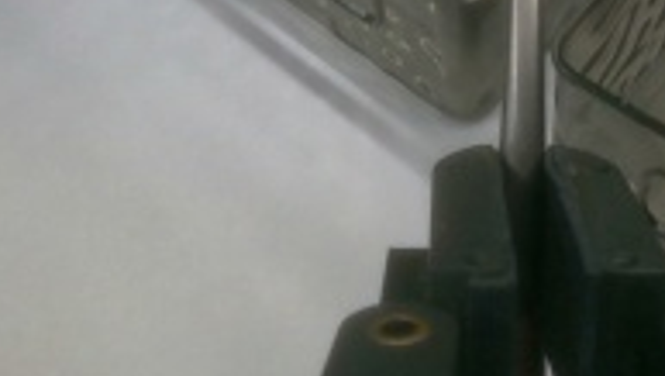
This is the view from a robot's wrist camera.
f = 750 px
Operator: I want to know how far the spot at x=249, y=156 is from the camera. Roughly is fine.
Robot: 0.27 m.
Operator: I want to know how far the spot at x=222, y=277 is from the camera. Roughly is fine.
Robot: 0.25 m.
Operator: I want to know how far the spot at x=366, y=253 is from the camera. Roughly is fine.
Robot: 0.25 m.
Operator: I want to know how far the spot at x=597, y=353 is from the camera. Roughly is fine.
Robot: 0.07 m.
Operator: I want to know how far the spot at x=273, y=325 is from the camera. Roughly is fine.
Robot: 0.24 m.
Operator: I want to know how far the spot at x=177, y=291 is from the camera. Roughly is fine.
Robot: 0.26 m.
